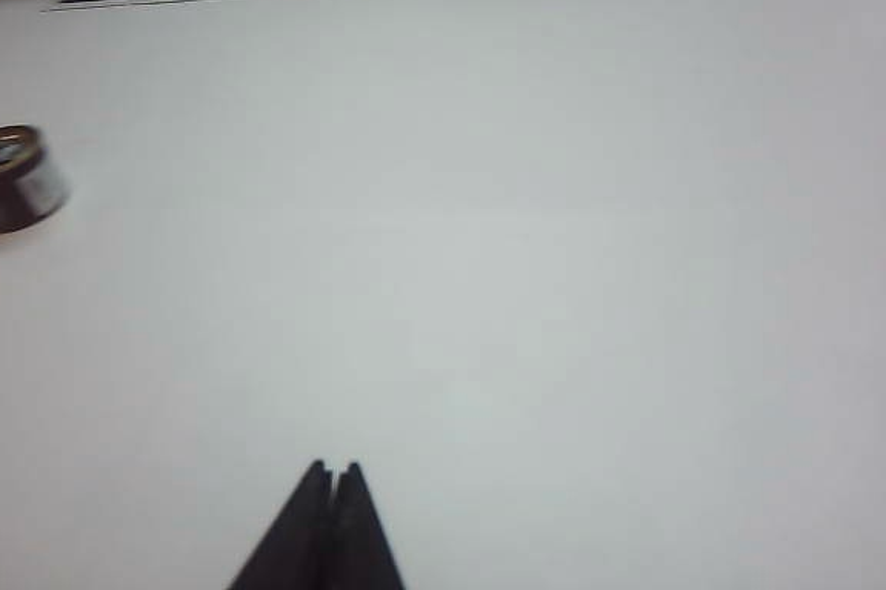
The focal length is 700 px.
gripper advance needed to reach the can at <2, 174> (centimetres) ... 25.7
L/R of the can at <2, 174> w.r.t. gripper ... left
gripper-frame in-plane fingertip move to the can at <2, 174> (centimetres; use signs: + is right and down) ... -20.4, 8.9
